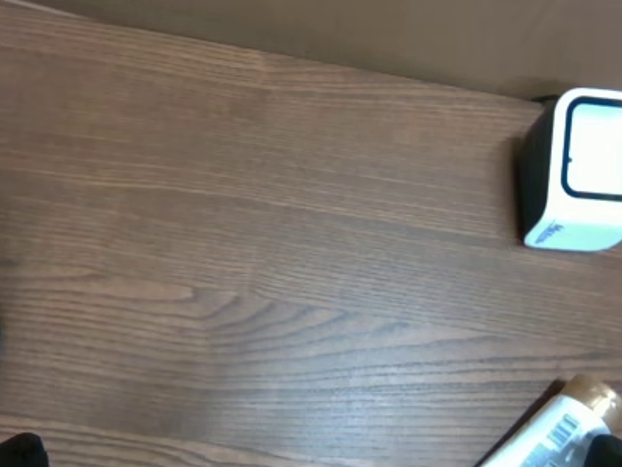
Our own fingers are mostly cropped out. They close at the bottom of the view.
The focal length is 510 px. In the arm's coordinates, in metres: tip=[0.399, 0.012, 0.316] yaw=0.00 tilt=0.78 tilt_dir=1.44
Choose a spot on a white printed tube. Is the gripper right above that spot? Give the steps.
White printed tube: at (536, 463)
Spot straight below the gripper: (254, 451)
Offset right in the picture ~ 0.214 m
Offset up in the picture ~ -0.008 m
Picture right, in the arm's axes = (cos(yaw), sin(yaw)) = (cos(0.00), sin(0.00)) = (1.000, 0.000)
Picture up, in the arm's axes = (-sin(yaw), cos(yaw)) = (0.000, 1.000)
Move = offset right * picture right + offset up * picture up = 0.214 * (1.000, 0.000) + (-0.008) * (0.000, 1.000) = (0.214, -0.008) m
Goal = tip + move = (0.399, 0.012) + (0.214, -0.008) = (0.613, 0.004) m
Distance to move = sqrt(0.214**2 + (-0.008)**2) = 0.214 m
Lined up (within 0.02 m)? 0.214 >= 0.02, so no
